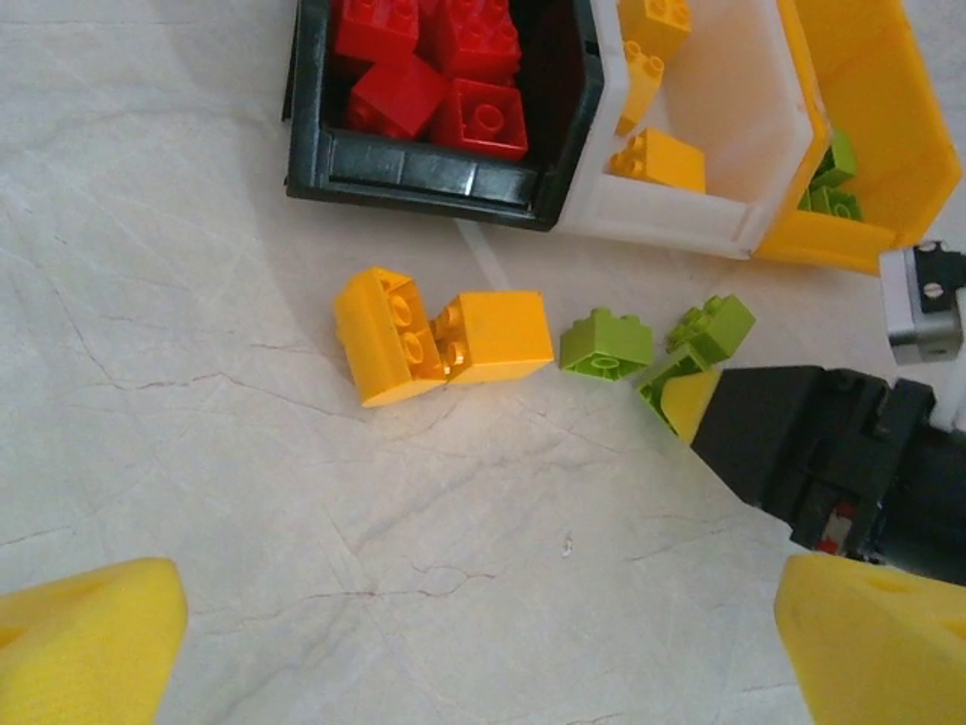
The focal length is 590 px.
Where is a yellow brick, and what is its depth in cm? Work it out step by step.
Location: (491, 336)
Edges: (437, 343), (547, 327)
Apparent size = √((547 - 437)² + (343 - 327)²) = 111 px
Physical size ≈ 4.8 cm
Depth = focal length · physical size / apparent size = 590 · 4.8 / 111 = 25.5 cm
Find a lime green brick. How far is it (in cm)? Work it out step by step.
Location: (606, 346)
Edges: (563, 335), (653, 354)
Apparent size = √((653 - 563)² + (354 - 335)²) = 92 px
Physical size ≈ 4.3 cm
Depth = focal length · physical size / apparent size = 590 · 4.3 / 92 = 27.6 cm
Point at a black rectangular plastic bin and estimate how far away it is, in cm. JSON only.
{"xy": [337, 165], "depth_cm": 23.1}
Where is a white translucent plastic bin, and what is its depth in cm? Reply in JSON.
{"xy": [729, 98], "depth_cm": 32.4}
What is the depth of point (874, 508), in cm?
19.1
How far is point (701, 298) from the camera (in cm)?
33.8
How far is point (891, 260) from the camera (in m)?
0.23
